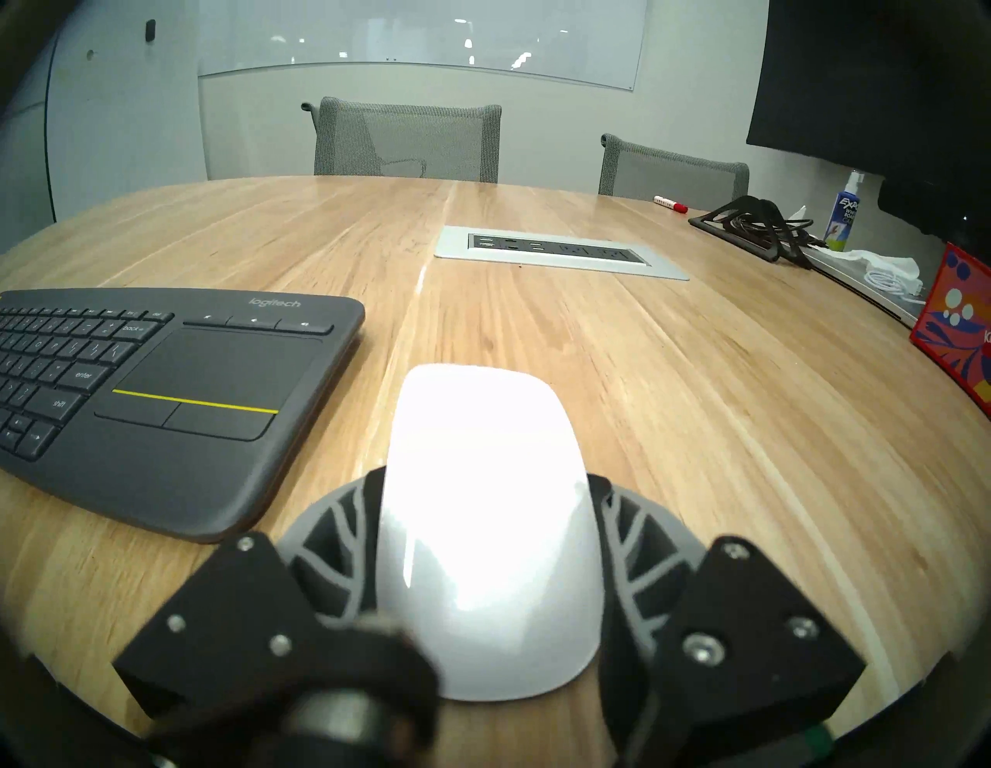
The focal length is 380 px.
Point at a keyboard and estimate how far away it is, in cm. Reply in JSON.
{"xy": [156, 409], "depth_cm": 12.0}
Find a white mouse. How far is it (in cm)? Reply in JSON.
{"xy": [490, 556], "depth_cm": 8.6}
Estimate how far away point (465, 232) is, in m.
0.42
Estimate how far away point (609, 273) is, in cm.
34.2
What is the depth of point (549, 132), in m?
2.25
